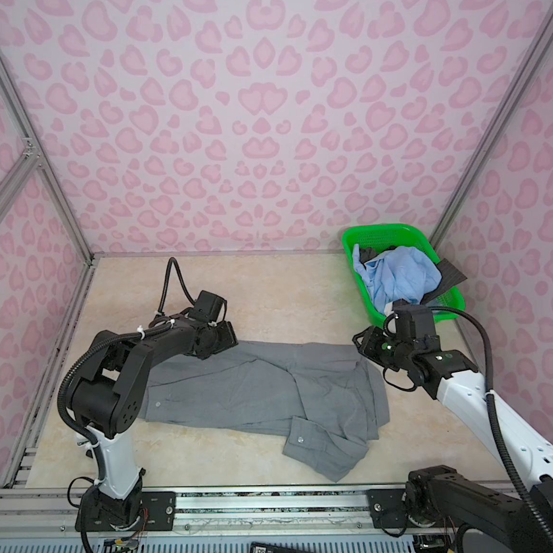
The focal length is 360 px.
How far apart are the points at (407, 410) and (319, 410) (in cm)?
22.3
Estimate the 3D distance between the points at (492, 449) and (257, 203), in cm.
84.2
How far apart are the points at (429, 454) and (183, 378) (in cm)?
60.7
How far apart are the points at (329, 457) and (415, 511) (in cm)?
18.7
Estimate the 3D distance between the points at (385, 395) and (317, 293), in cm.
35.5
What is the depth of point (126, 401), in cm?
49.8
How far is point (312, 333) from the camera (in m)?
1.032
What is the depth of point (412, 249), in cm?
104.8
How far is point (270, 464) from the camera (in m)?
0.811
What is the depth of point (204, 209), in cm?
112.9
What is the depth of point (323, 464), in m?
0.808
